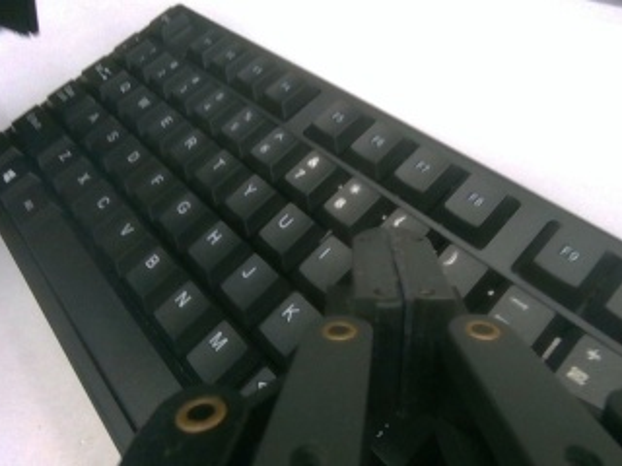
Operator: How far apart, point to point, are pixel (119,49) and pixel (257,232), in centimeters? Just the number.
Robot: 13.8
Operator: Work out how far pixel (135,22) is from the camera's viewpoint. Give it in centimeters. Just the number.
Robot: 26.4
Operator: pixel (310,282) or pixel (119,49) nearer to camera
Robot: pixel (310,282)
Operator: For this photo, is pixel (257,232) or pixel (247,366) closer to the camera?
Robot: pixel (247,366)
Operator: what's the real distance pixel (135,22) to pixel (572,189)
Give it in centimeters. Just the number.
Robot: 25.9
Operator: I need to know if pixel (510,127) is closer than 9 cm to the camera. (Y/N)
Robot: N.
Operator: what is distance of pixel (572,189) to the camera
Give it in centimeters. Just the number.
Robot: 13.4
Operator: Taking depth into account, what's the distance between pixel (510,127) and pixel (247,366), in centimeters? Just the number.
Robot: 12.6
